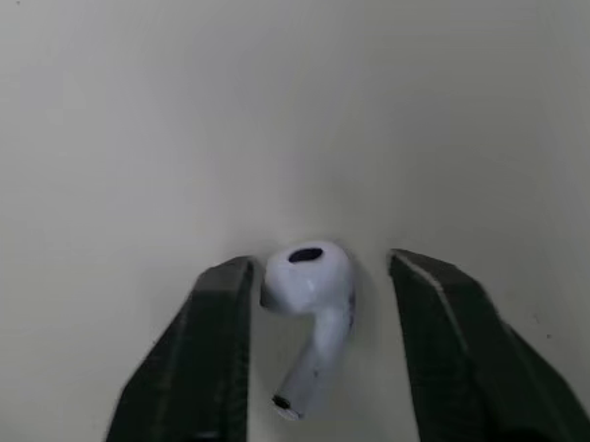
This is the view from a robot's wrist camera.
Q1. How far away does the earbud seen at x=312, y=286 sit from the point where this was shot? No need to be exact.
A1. 3 in

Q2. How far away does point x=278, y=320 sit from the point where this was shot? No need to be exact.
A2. 4 in

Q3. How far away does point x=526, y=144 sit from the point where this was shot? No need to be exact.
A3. 4 in

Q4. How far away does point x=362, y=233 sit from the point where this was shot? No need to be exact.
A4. 4 in

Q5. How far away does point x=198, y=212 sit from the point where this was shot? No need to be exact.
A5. 4 in

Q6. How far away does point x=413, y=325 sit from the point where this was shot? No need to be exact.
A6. 3 in

